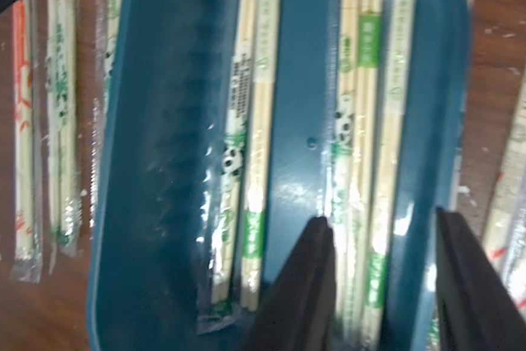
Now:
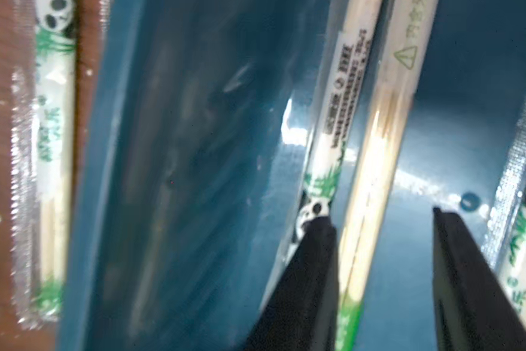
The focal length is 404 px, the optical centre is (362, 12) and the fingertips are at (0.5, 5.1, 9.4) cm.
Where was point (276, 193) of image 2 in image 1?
[214, 151]
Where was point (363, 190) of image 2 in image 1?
[255, 138]
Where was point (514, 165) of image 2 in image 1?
[327, 117]
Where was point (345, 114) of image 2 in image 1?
[241, 99]
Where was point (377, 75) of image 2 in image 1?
[254, 76]
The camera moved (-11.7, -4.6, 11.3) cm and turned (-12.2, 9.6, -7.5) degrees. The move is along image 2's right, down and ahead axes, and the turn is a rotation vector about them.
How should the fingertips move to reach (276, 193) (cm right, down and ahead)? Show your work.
In image 1: (214, 151)
Lens distortion: small
Without the rotation = (214, 151) rotated by (12.2, -9.6, 7.5) degrees = (128, 42)
Disparity in y = 42 − 193 = -151 px
Pixels from centre = 42 − 12 = 30 px
Depth = (focal length × move down − pixels from centre × move ahead) ÷ disparity = (404 × (-4.6) − 30 × 11.3) ÷ (-151) = (-1858.4 − 339) ÷ (-151) = -2197.4 ÷ (-151) = 14.6 cm
Right of the camera ≈ -3.1 cm
Down from the camera ≈ 6.1 cm
Offset = (right, down, depth) − fingertips = (-3.1, 6.1, 14.6) − (0.5, 5.1, 9.4) = (-3.6, 1.0, 5.2) cm
Between the fingers? no
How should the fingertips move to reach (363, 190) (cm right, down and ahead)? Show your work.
In image 1: (255, 138)
Lens distortion: small
Without the rotation = (255, 138) rotated by (12.2, -9.6, 7.5) degrees = (174, 34)
Disparity in x = 174 − 363 = -189 px
Pixels from centre = 174 − 362 = -188 px
Depth = (focal length × move right − pixels from centre × move ahead) ÷ disparity = (404 × (-11.7) − (-188) × 11.3) ÷ (-189) = (-4726.8 − (-2124.4)) ÷ (-189) = -2602.4 ÷ (-189) = 13.8 cm
Right of the camera ≈ 0.0 cm
Down from the camera ≈ 5.7 cm
Offset = (right, down, depth) − fingertips = (0.0, 5.7, 13.8) − (0.5, 5.1, 9.4) = (-0.5, 0.6, 4.4) cm
Between the fingers? no
